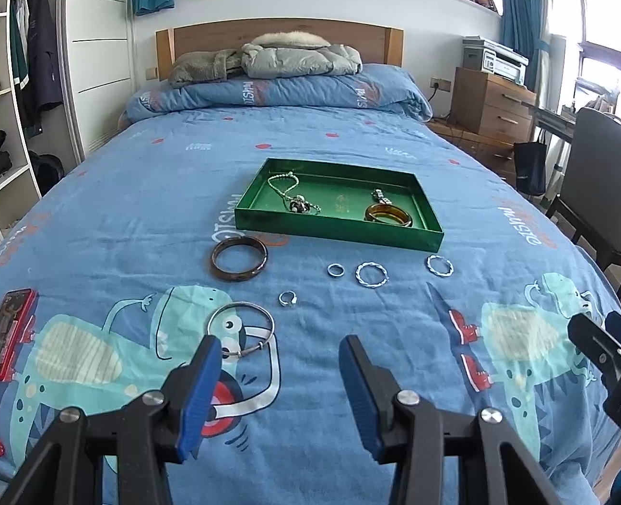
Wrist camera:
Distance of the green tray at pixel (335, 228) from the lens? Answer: Close to 40.2 cm.
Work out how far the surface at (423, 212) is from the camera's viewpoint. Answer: Looks like 48.4 cm.
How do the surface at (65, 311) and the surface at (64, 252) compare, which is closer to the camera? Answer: Going with the surface at (65, 311).
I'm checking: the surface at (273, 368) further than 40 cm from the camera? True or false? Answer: false
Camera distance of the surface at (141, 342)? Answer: Looks like 26.4 cm.
